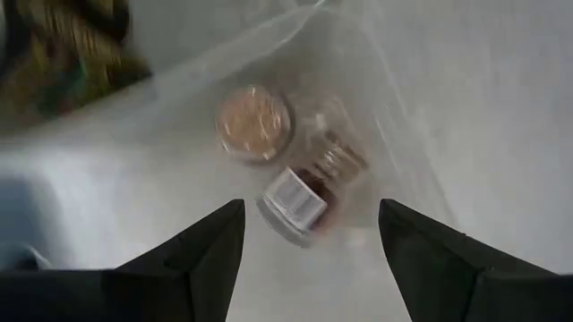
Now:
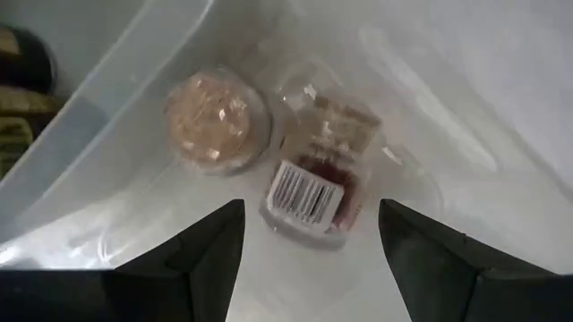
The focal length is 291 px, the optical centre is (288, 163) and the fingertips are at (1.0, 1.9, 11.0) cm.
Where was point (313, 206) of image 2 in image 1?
[299, 208]
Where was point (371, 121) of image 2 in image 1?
[361, 162]
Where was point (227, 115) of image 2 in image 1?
[264, 121]
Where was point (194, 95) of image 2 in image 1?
[247, 99]
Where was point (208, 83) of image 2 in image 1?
[260, 94]
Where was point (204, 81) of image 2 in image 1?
[257, 92]
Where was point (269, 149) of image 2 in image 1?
[281, 156]
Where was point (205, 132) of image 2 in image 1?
[244, 128]
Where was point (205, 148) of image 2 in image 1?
[241, 138]
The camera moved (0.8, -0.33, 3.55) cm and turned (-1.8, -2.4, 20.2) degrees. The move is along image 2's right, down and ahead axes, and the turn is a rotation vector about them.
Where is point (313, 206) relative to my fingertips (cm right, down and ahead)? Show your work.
In image 1: (299, 208)
Lens distortion: small
Without the rotation = (299, 208) rotated by (1.8, 2.4, -20.2) degrees = (324, 190)
Parallax in y = 190 − 206 = -16 px
Pixels from centre = 190 − 163 = 27 px
Depth = (focal length × move down − pixels from centre × move ahead) / parallax = (291 × (-0.33) − 27 × 3.55) / (-16) = (-96.03 − 95.85) / (-16) = -191.88 / (-16) = 12.0 cm
Right of the camera = (x − centre x) × depth / focal length = (313 − 288) × 12.0 / 291 = 1.0 cm
Down from the camera = (y − centre y) × depth / focal length = (206 − 163) × 12.0 / 291 = 1.8 cm
From the fingertips = (right, down, depth) − fingertips = (1.0, 1.8, 12.0) − (1.0, 1.9, 11.0) = (0.0, -0.1, 1.0) cm
Is that point where the fingertips would close? maybe
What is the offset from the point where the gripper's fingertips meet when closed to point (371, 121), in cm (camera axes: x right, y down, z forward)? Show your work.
In image 1: (361, 162)
Lens distortion: small
Without the rotation = (361, 162) rotated by (1.8, 2.4, -20.2) degrees = (367, 125)
Parallax in x = 367 − 371 = -4 px, too small to triangulate
Depth ≈ 14.2 cm
Right of the camera = (x − centre x) × depth / focal length = (371 − 288) × 14.2 / 291 = 4.1 cm
Down from the camera = (y − centre y) × depth / focal length = (121 − 163) × 14.2 / 291 = -2.0 cm
From the fingertips = (right, down, depth) − fingertips = (4.1, -2.0, 14.2) − (1.0, 1.9, 11.0) = (3.1, -3.9, 3.2) cm
Is that point where the fingertips would close? no
